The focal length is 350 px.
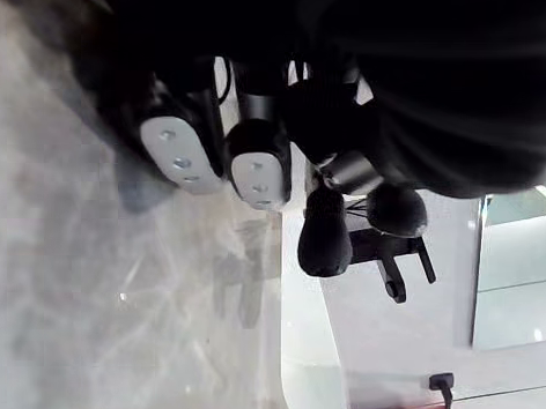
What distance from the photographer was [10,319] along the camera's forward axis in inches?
2.57

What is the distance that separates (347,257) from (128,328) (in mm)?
60

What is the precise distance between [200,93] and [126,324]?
0.06 meters

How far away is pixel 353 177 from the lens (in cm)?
8.4

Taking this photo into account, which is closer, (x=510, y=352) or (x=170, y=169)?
(x=170, y=169)

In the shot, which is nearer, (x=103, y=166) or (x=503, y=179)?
(x=503, y=179)

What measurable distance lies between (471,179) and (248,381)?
0.410 ft

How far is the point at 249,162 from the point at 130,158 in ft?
0.10

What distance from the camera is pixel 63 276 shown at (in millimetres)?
76

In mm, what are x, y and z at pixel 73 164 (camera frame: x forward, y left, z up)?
(82, 43, 8)

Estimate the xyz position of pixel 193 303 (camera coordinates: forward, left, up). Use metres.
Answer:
(0.118, 0.025, -0.033)

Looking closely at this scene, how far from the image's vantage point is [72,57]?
0.277ft

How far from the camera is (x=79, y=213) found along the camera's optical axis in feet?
0.27

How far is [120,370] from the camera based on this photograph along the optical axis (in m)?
0.09

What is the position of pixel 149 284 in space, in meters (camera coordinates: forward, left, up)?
(0.099, 0.033, -0.022)

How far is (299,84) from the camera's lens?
0.09 meters

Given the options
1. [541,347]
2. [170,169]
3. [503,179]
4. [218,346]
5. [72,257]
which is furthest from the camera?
[541,347]

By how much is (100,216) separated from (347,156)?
5.9cm

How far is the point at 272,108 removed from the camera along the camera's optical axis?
0.09 metres

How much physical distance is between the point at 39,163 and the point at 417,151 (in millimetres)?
73

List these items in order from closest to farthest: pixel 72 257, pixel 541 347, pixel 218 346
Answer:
pixel 72 257, pixel 218 346, pixel 541 347

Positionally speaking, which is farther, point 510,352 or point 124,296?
point 510,352

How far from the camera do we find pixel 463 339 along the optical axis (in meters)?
0.79
